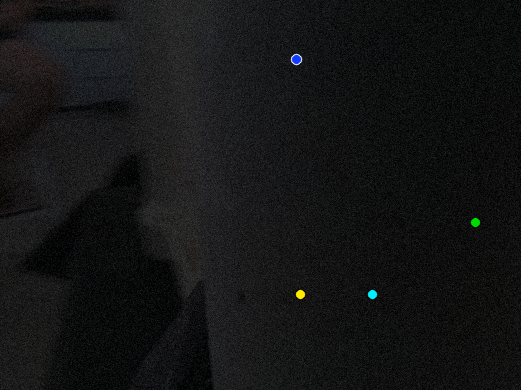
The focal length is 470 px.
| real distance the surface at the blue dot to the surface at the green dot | 2.5cm |
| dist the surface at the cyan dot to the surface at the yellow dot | 0.8cm |
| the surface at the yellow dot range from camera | 5.4cm |
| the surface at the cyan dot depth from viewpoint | 5.1cm |
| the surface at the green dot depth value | 4.7cm |
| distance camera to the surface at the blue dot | 4.8cm |
